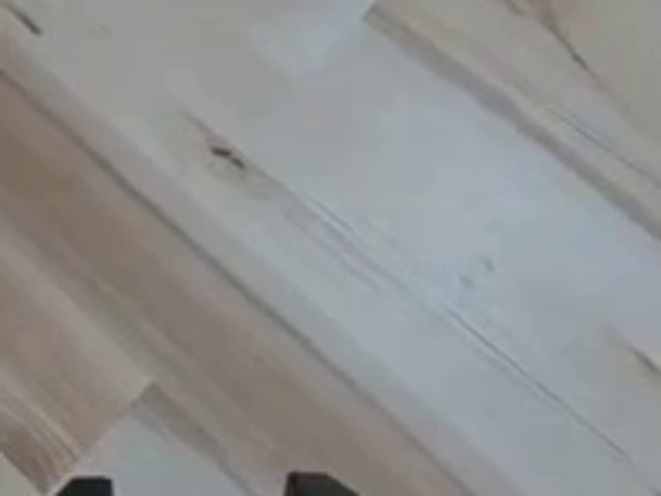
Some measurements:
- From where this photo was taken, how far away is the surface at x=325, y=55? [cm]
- 31.2 centimeters or so.
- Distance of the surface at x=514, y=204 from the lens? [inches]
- Its depth is about 11.7 inches.
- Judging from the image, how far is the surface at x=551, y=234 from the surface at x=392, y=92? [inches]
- Straight line: 2.2 inches.
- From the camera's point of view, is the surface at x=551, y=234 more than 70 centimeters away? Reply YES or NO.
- NO.
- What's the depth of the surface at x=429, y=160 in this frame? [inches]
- 11.9 inches, roughly.
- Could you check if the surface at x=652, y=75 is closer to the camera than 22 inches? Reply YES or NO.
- YES.
